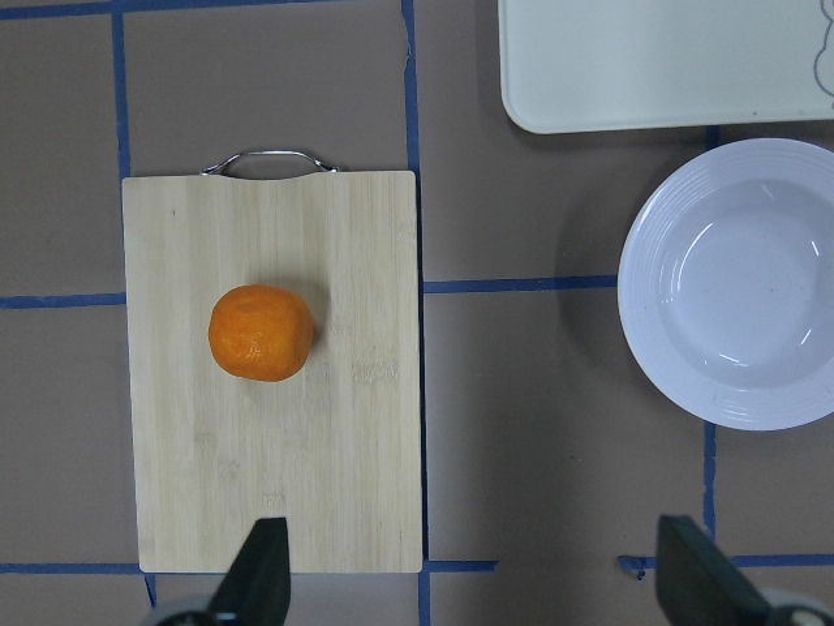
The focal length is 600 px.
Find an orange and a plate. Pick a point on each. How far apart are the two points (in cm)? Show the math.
Orange: at (262, 322), depth ≈ 42.9 cm
Plate: at (725, 281), depth ≈ 48.7 cm
Offset across the image ≈ 35.9 cm
Depth offset = 48.7 - 42.9 = 5.8 cm
Total distance = √(offset across the image² + depth offset²) = √(35.9² + 5.8²) = 36.4 cm
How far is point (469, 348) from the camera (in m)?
0.50
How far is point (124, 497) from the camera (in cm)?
52.0
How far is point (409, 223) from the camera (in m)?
0.48
